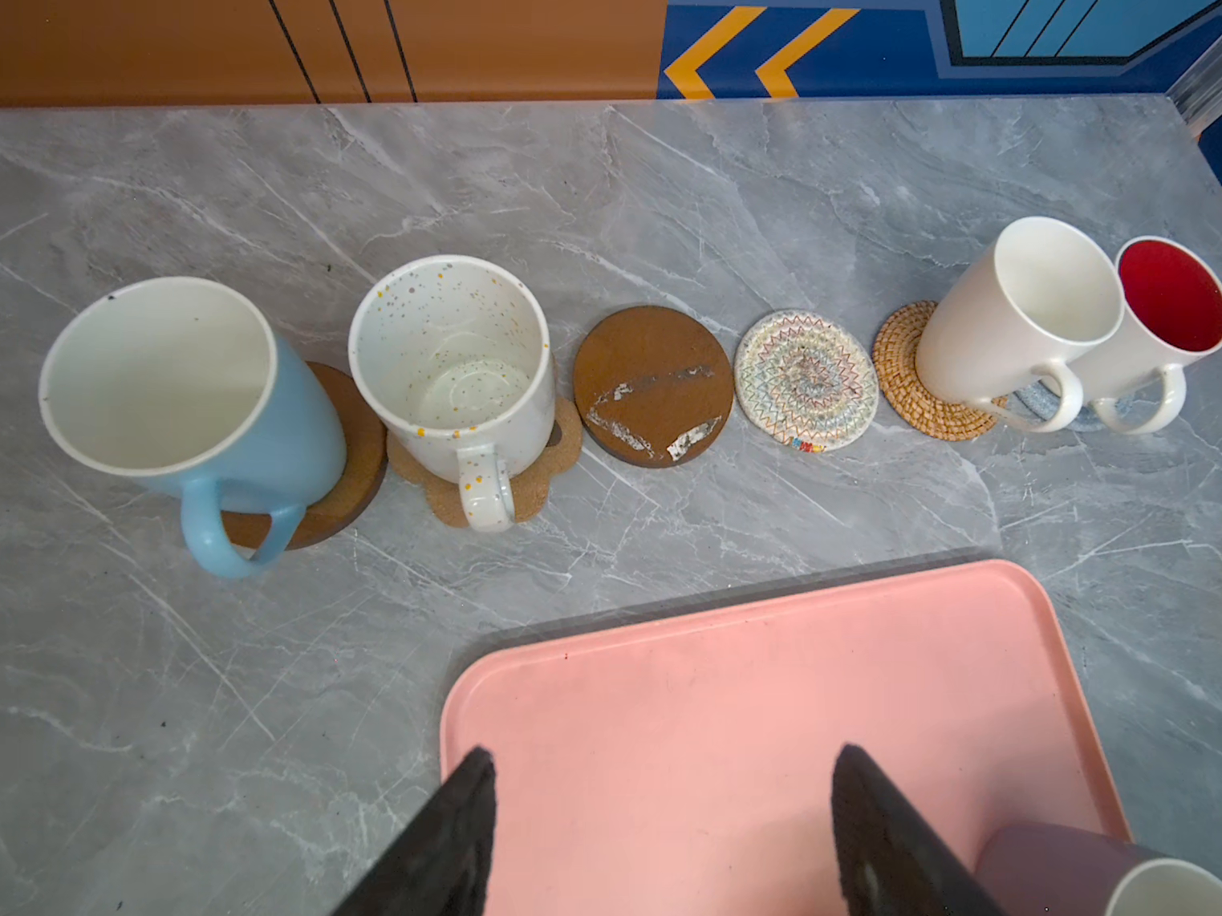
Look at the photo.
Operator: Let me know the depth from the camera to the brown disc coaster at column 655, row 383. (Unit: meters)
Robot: 0.363 meters
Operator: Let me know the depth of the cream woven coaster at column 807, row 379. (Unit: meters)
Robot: 0.387 meters
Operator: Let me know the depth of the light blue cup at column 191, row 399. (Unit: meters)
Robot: 0.275 meters
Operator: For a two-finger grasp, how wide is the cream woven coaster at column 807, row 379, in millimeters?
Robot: 107 millimeters
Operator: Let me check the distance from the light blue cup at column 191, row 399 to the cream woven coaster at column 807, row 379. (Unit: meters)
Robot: 0.361 meters
